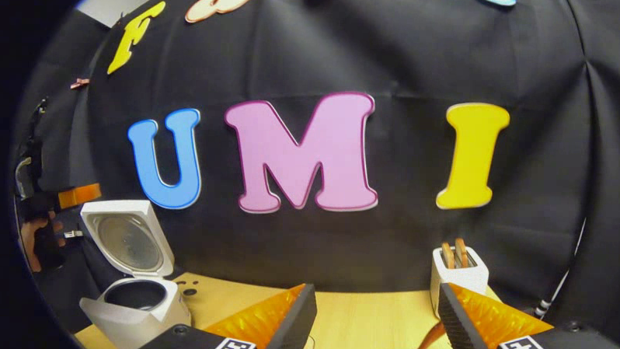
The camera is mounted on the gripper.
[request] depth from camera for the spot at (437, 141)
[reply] Approx. 50.5 cm
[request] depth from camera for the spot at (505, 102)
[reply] Approx. 42.7 cm
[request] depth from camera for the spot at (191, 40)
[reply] Approx. 57.0 cm
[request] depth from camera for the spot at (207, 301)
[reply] Approx. 67.4 cm
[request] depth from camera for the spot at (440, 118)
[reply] Approx. 48.7 cm
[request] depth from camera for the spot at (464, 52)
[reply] Approx. 43.1 cm
